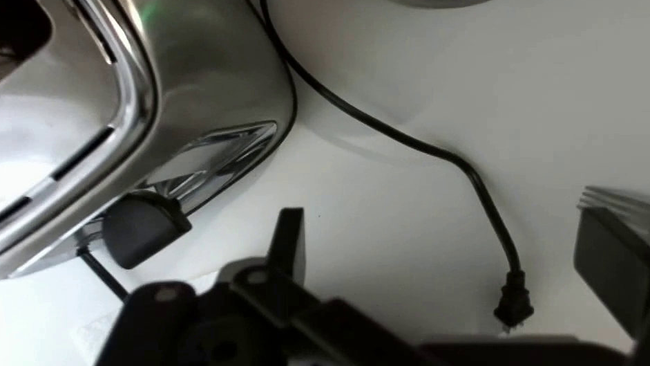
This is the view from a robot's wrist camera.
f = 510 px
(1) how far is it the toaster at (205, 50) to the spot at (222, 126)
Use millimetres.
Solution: Somewhere around 34 millimetres.
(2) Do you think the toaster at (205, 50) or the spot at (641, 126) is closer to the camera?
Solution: The toaster at (205, 50) is nearer.
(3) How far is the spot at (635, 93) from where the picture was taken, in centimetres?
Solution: It's roughly 34 centimetres from the lens.
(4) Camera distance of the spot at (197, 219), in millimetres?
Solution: About 379 millimetres from the camera.
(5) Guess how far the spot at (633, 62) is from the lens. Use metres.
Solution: I'd estimate 0.33 metres.
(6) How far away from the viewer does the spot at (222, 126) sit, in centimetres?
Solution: I'd estimate 23 centimetres.
